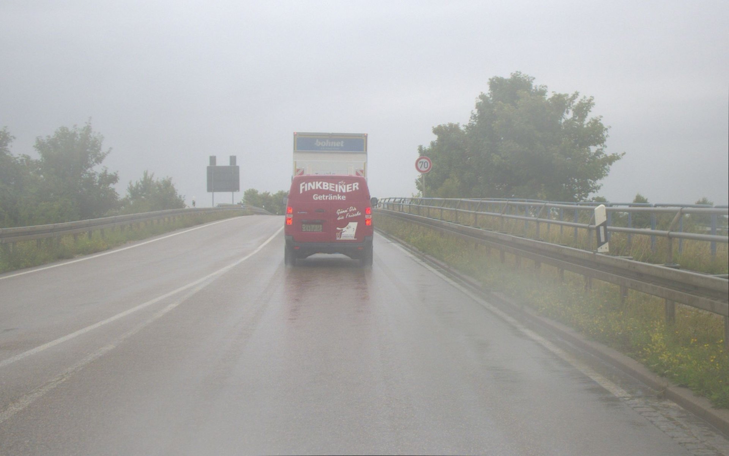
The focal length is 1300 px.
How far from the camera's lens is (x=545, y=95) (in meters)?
63.6

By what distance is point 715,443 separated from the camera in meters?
8.09

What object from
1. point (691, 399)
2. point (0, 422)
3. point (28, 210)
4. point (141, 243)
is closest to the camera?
point (0, 422)

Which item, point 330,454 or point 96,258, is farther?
point 96,258

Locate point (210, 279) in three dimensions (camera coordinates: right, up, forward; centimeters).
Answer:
(-263, -96, 2264)

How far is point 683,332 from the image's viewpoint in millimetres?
12712

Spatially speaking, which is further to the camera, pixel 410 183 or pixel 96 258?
pixel 410 183

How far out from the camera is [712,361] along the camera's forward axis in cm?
1025

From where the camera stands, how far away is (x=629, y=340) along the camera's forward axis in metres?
12.4

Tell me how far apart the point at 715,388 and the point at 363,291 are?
17173 millimetres

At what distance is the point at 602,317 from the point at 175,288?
823cm

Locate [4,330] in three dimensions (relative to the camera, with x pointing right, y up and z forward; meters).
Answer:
(-4.03, -1.20, 14.68)

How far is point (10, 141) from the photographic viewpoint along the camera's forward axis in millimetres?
43426

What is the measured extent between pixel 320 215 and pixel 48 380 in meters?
15.7

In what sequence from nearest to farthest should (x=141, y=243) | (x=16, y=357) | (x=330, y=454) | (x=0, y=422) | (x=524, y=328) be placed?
(x=330, y=454)
(x=0, y=422)
(x=16, y=357)
(x=524, y=328)
(x=141, y=243)

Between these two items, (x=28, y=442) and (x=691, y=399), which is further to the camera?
(x=691, y=399)

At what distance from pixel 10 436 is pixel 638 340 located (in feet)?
20.8

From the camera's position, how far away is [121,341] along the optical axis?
531 inches

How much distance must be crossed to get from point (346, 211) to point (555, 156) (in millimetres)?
27807

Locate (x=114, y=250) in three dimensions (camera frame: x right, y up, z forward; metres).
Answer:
(-6.21, -0.69, 32.69)

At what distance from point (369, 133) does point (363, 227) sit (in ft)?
59.7

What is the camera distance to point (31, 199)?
137 ft

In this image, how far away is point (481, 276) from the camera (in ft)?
75.6
